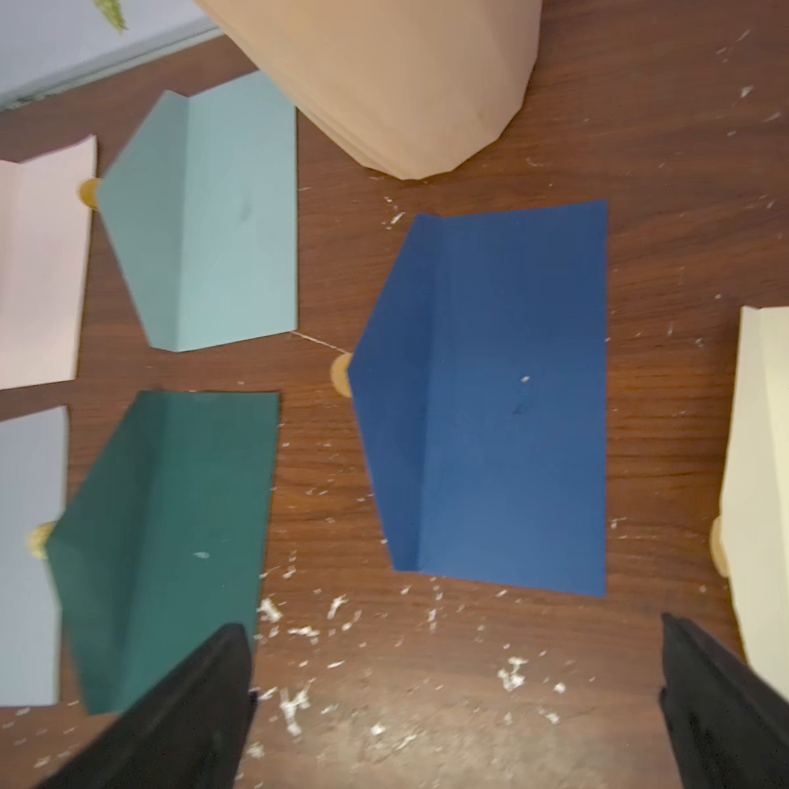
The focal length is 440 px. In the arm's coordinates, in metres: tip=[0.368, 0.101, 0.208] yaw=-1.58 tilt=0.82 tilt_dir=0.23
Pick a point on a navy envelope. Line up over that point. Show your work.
Navy envelope: at (480, 352)
Spot straight below the gripper: (508, 586)
Gap right in the image ≈ -0.012 m
Gap up in the image ≈ 0.141 m
Image right, in the arm's axes = (cos(yaw), sin(yaw)) = (cos(-1.58), sin(-1.58)) = (-0.009, -1.000)
Image up, in the arm's axes = (-sin(yaw), cos(yaw)) = (1.000, -0.009)
Move = gap right × image right + gap up × image up = -0.012 × (-0.009, -1.000) + 0.141 × (1.000, -0.009) = (0.141, 0.011) m
Target = tip + move = (0.368, 0.101) + (0.141, 0.011) = (0.509, 0.112) m
Length of the move = √(0.141² + 0.011²) = 0.141 m
Lined up before the move (within 0.02 m)? 0.141 ≥ 0.02, so no
